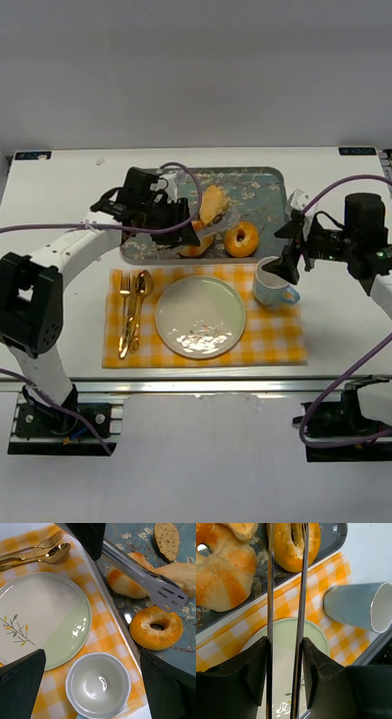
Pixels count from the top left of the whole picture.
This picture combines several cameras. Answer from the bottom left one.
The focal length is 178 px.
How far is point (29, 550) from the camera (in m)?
0.41
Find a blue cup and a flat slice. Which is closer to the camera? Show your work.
Blue cup: pixel (98, 686), depth: about 31.3 cm
Flat slice: pixel (166, 539), depth: about 40.7 cm
Compare the depths: 31.3 < 40.7
Closer: blue cup
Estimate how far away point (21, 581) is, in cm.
37.6
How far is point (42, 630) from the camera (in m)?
0.35
